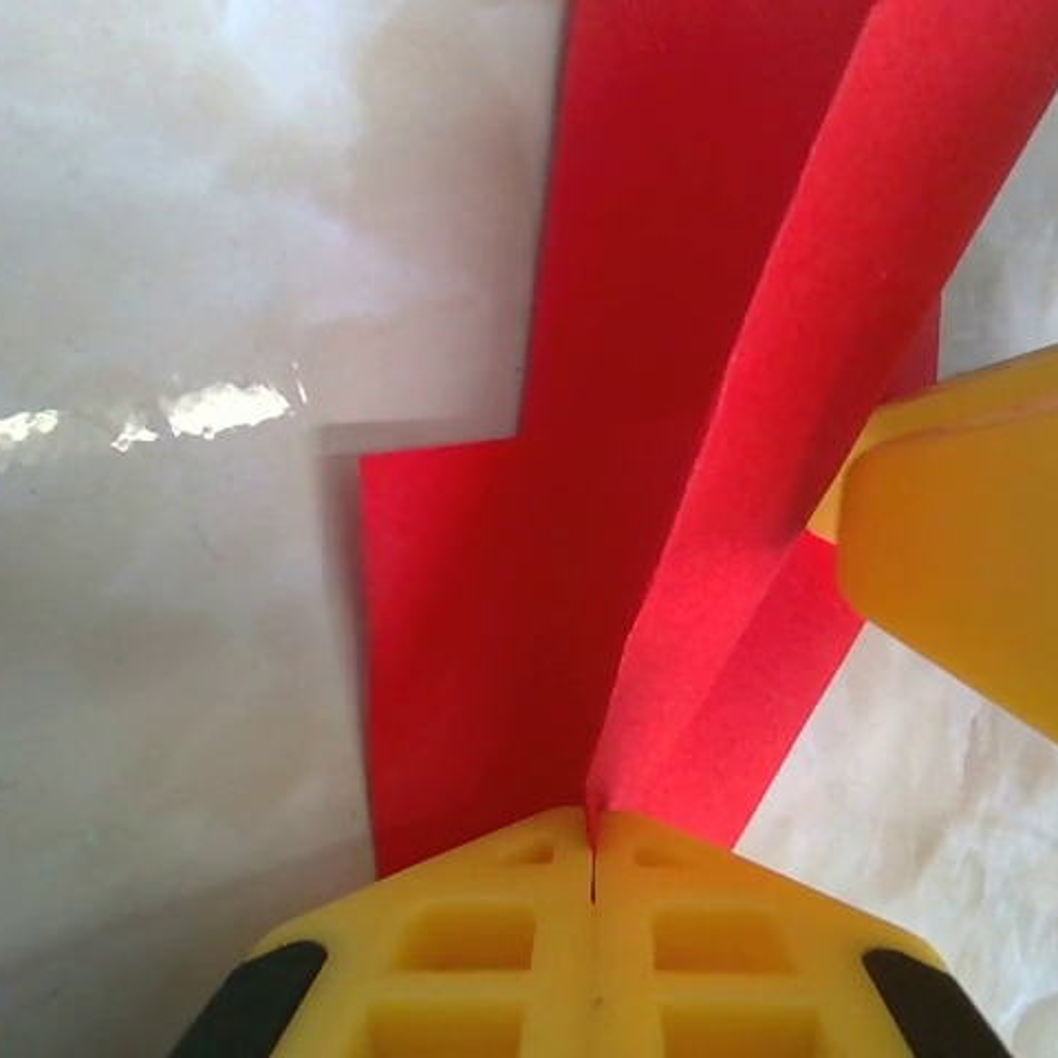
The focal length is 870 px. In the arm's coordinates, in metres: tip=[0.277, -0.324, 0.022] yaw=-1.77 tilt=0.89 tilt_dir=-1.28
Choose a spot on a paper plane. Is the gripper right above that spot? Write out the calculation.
Paper plane: pixel (660, 331)
Going straight down, the gripper lands at: (548, 833)
Error right in the picture ~ 0.003 m
Error up in the picture ~ 0.055 m
Picture right, in the arm's axes = (cos(yaw), sin(yaw)) = (cos(-1.77), sin(-1.77)) = (-0.198, -0.980)
Picture up, in the arm's axes = (-sin(yaw), cos(yaw)) = (0.980, -0.198)
Move = error right * picture right + error up * picture up = 0.003 * (-0.198, -0.980) + 0.055 * (0.980, -0.198) = (0.053, -0.014) m
New position = tip + move = (0.277, -0.324) + (0.053, -0.014) = (0.330, -0.338) m
Length of the move = sqrt(0.053**2 + (-0.014)**2) = 0.055 m
Lined up (within 0.02 m)? 0.055 >= 0.02, so no
